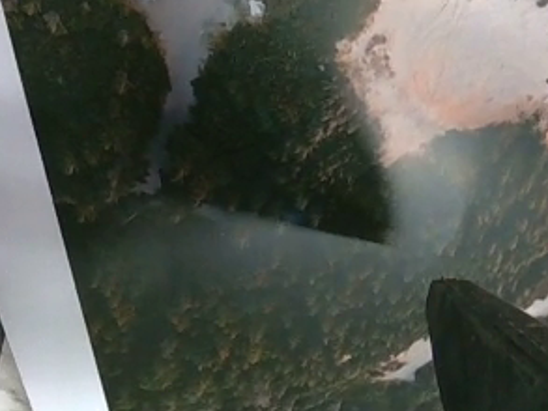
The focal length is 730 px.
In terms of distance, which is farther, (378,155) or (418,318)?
(418,318)

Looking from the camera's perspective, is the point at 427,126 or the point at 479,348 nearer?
the point at 479,348

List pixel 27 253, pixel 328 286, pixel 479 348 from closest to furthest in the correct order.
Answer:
pixel 479 348, pixel 27 253, pixel 328 286

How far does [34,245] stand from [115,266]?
0.054 ft

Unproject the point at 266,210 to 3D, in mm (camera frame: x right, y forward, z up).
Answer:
(-2, 149, -1)

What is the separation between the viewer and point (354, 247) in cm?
16.0

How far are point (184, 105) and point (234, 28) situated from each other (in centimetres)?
1.7

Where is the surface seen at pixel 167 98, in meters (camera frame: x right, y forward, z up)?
(-0.019, 0.130, 0.019)

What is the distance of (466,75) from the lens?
0.14m

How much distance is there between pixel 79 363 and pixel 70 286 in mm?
22

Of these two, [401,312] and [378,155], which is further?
[401,312]

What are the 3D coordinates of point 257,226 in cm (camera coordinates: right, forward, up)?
(-0.4, 15.1, -0.4)

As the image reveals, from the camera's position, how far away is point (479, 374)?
0.394ft

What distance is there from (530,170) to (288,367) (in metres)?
0.07

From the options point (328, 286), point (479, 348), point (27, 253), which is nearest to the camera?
point (479, 348)

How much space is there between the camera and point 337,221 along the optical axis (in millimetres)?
155

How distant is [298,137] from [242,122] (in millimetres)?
12

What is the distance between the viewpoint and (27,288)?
146 mm

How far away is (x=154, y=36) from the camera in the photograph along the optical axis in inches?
4.86

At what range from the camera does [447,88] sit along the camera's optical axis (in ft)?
0.47

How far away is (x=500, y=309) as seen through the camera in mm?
124

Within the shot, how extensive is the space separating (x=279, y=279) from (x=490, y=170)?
5.1cm

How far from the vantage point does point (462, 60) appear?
0.464 feet
